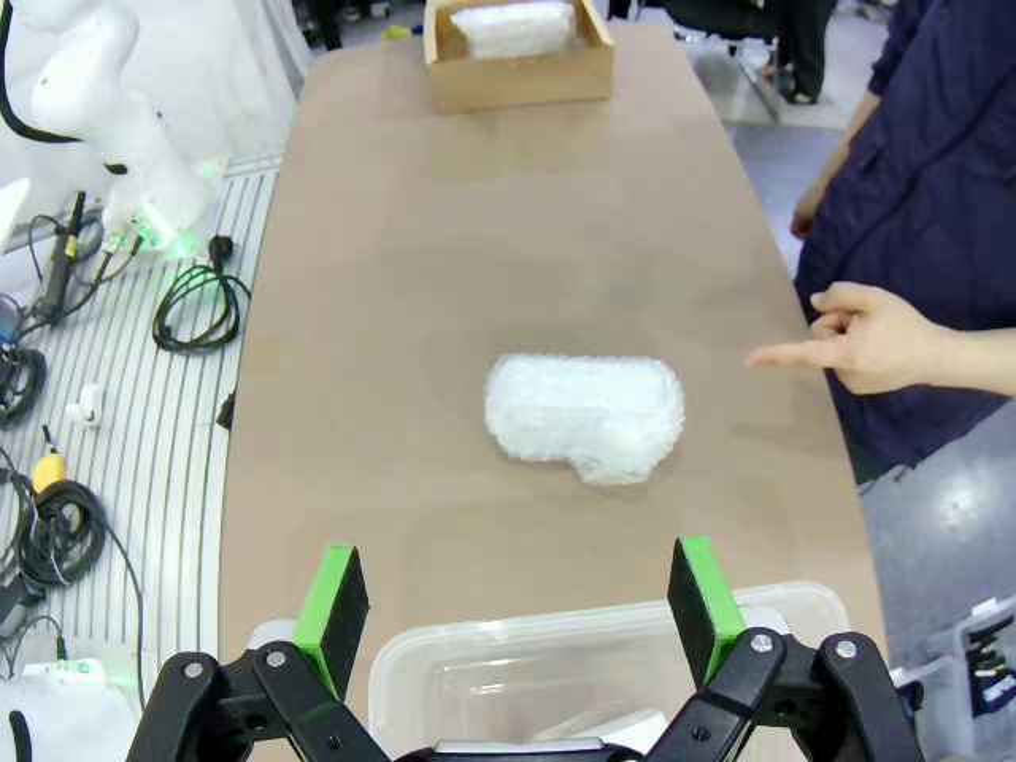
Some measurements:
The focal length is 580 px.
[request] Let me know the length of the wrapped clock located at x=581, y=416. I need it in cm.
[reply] 15.6
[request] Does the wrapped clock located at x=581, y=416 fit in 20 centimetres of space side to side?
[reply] yes
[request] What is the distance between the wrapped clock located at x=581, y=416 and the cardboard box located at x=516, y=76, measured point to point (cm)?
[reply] 48.8
